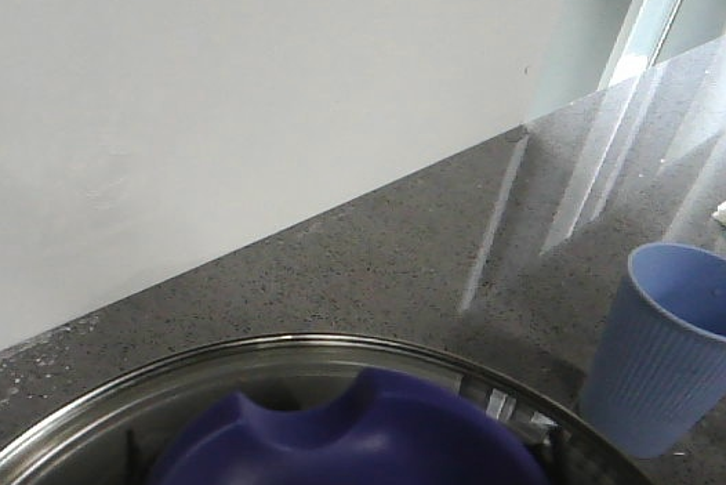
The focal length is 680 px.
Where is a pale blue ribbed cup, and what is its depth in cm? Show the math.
Pixel: (681, 362)
Edges: (617, 292), (720, 397)
Size in the image = √((720 - 617)² + (397 - 292)²) = 147 px
Physical size ≈ 7.5 cm
Depth = focal length · physical size / size in the image = 680 · 7.5 / 147 = 34.7 cm
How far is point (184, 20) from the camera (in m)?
0.36
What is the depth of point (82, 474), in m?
0.16
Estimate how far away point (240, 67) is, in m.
0.41
